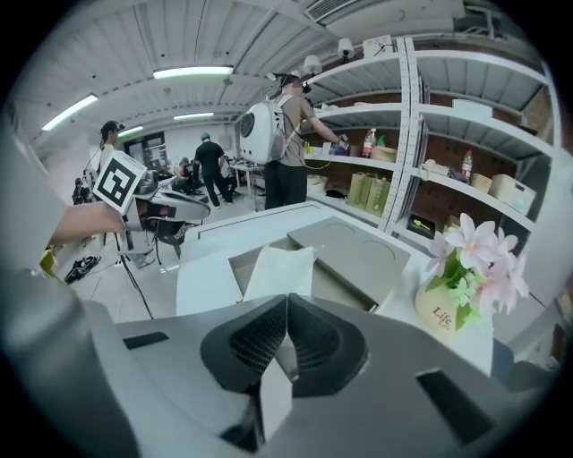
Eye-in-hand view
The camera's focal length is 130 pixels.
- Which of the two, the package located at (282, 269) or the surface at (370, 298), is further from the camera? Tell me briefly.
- The surface at (370, 298) lies farther out.
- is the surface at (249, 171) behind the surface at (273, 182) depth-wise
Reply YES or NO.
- YES
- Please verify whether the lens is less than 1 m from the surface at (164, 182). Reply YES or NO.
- NO
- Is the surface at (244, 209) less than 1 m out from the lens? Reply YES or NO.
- NO
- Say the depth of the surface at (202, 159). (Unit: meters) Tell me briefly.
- It's about 2.16 m away.
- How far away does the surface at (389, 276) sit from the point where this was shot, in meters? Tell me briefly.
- Its depth is about 0.20 m.
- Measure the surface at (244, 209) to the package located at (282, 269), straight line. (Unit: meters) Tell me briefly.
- 2.70 m or so.
